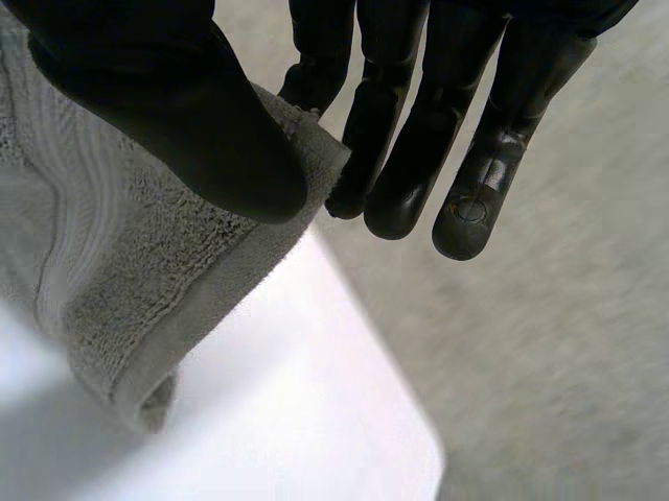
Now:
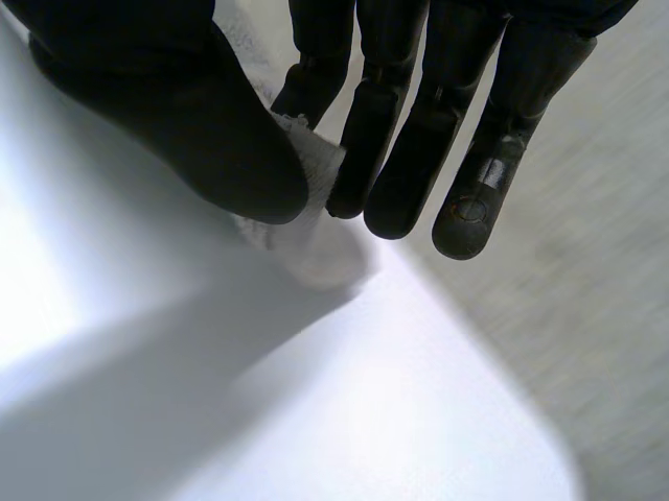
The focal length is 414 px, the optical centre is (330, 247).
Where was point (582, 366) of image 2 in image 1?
[462, 385]
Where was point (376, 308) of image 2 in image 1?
[298, 325]
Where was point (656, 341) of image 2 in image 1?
[515, 373]
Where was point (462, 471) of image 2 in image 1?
[337, 451]
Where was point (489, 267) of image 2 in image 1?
[402, 298]
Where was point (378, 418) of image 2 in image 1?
[277, 407]
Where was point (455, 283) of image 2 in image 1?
[375, 306]
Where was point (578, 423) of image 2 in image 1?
[454, 428]
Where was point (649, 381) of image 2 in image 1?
[507, 402]
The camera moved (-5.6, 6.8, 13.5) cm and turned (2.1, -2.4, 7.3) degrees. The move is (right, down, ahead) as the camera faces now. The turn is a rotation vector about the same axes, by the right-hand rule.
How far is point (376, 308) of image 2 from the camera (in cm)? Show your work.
In image 1: (298, 325)
Lens distortion: small
Without the rotation = (298, 325) rotated by (-2.1, 2.4, -7.3) degrees = (326, 343)
Parallax in x = 326 − 376 = -50 px
Pixels from centre = 326 − 330 = -4 px
Depth = (focal length × move right − pixels from centre × move ahead) ÷ parallax = (414 × (-5.6) − (-4) × 13.5) ÷ (-50) = (-2318.4 − (-54)) ÷ (-50) = -2264.4 ÷ (-50) = 45.3 cm
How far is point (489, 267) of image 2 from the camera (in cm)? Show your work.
In image 1: (402, 298)
Lens distortion: small
Without the rotation = (402, 298) rotated by (-2.1, 2.4, -7.3) degrees = (427, 303)
Parallax in x = 427 − 489 = -62 px
Pixels from centre = 427 − 330 = 97 px
Depth = (focal length × move right − pixels from centre × move ahead) ÷ parallax = (414 × (-5.6) − 97 × 13.5) ÷ (-62) = (-2318.4 − 1309.5) ÷ (-62) = -3627.9 ÷ (-62) = 58.5 cm
